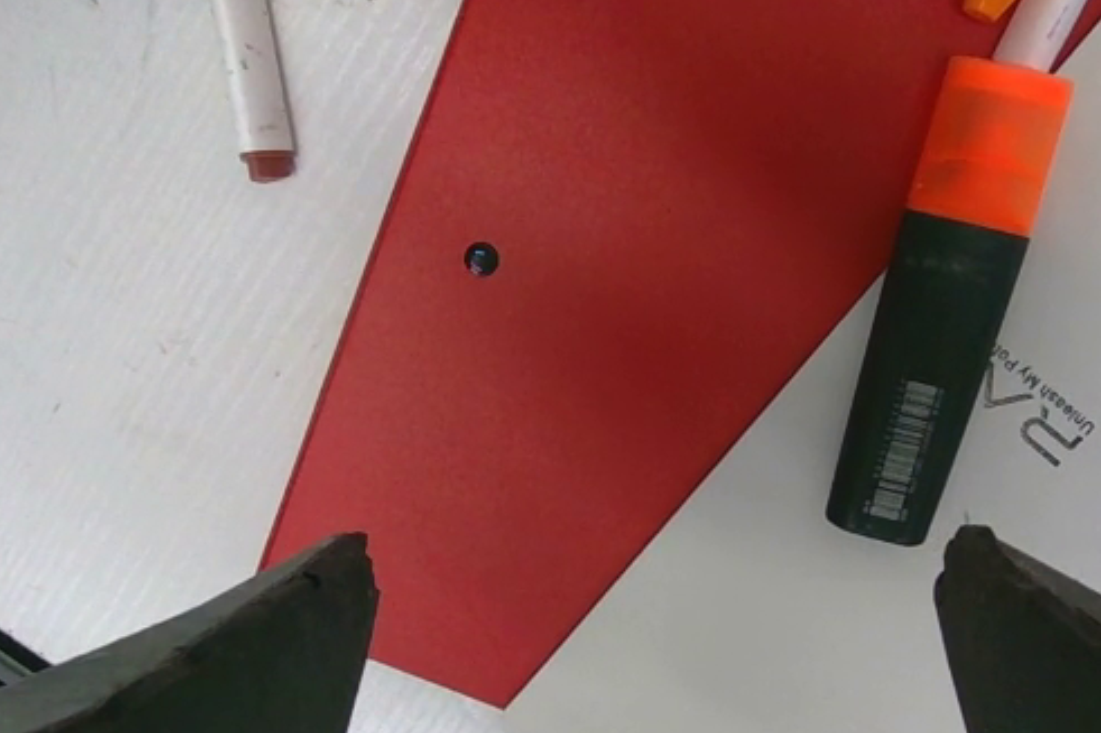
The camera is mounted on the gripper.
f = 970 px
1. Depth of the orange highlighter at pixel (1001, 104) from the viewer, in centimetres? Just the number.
19.7
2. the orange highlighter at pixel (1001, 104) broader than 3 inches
no
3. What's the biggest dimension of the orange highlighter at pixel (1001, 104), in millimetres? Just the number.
104
